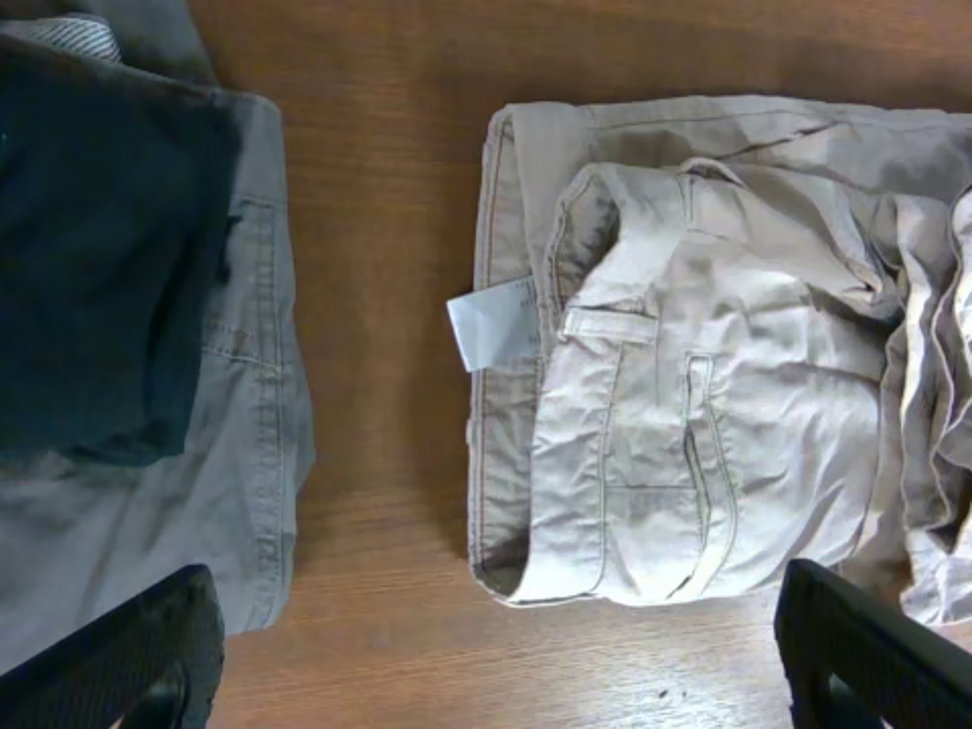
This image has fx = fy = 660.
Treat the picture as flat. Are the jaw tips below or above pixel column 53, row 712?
above

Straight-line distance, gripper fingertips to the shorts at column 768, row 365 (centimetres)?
28.5

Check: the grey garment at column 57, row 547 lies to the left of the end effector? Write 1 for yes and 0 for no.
1

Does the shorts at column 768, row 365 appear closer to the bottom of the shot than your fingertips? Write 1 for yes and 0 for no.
0

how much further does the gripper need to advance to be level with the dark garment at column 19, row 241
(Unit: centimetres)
12.7

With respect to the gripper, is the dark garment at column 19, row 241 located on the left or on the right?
left

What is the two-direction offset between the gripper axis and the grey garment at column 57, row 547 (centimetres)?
left: 15.7 and down: 8.7

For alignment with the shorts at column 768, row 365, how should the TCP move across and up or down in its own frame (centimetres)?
right: 13.8 and down: 7.8

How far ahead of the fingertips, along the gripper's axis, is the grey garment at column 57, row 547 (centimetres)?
10.7

